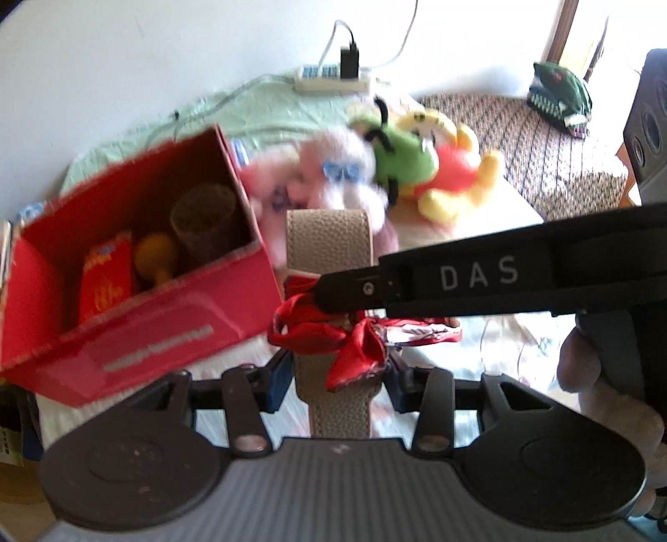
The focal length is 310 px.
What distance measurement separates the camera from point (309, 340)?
12.9 cm

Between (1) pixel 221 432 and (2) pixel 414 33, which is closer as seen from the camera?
(1) pixel 221 432

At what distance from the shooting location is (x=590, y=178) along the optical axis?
70.2 centimetres

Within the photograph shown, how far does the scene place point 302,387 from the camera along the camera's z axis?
140 mm

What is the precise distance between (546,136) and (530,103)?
214mm

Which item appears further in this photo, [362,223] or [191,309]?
[191,309]

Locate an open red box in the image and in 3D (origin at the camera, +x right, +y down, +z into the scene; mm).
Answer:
[166,325], at (-137, 38, 211)

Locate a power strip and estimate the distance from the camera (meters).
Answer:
(333, 81), 0.542 meters

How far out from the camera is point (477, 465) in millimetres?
51

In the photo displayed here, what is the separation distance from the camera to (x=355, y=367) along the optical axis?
117 mm

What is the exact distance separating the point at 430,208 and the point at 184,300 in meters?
0.261

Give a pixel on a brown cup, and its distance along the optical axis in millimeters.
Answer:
(204,221), 367 millimeters

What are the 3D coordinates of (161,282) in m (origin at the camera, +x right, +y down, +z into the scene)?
(-0.194, 0.006, 0.289)

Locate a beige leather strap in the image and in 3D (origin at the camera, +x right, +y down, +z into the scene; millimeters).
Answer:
(327,237), at (-8, -19, 147)

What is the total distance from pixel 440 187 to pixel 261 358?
0.885 ft

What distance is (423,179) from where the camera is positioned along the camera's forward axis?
319 millimetres

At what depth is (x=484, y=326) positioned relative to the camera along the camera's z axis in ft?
1.025

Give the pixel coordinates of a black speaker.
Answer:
(650, 121)

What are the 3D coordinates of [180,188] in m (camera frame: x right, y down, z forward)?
(-0.195, -0.106, 0.324)

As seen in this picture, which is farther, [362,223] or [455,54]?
[455,54]

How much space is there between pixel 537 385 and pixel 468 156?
28.4 centimetres

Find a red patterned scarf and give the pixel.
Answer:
(329,333)

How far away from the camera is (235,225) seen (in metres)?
0.319
